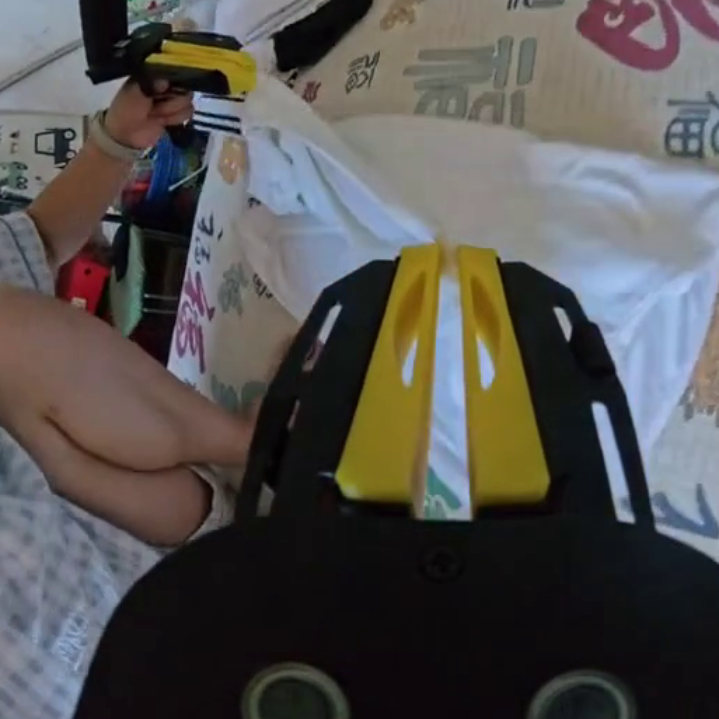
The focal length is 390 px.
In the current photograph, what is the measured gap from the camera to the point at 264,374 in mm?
589

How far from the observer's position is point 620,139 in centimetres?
23.6

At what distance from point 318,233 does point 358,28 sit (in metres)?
0.307

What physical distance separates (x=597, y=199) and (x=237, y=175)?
0.591 m

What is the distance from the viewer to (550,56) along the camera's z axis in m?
0.262

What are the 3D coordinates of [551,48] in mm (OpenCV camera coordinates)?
(173, -287, 259)

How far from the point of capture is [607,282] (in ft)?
0.823

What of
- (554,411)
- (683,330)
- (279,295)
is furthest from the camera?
(279,295)

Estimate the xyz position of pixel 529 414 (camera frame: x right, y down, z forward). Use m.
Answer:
(0.031, 0.011, 0.070)

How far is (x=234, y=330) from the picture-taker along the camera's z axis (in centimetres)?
63.8

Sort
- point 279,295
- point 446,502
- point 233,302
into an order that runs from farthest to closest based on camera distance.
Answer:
point 233,302 → point 279,295 → point 446,502

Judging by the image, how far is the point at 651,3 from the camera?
185 mm

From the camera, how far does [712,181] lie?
7.59 inches

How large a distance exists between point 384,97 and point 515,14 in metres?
0.182

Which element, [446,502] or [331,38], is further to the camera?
[331,38]

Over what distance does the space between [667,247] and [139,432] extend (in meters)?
0.559

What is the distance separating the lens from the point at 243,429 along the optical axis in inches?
21.22

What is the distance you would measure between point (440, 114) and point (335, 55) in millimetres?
244

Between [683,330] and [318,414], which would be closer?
[318,414]

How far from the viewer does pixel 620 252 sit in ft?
0.789

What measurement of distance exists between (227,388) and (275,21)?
602 mm

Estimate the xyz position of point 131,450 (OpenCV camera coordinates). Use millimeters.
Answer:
(-270, 118, 438)

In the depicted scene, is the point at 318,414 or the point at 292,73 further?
the point at 292,73
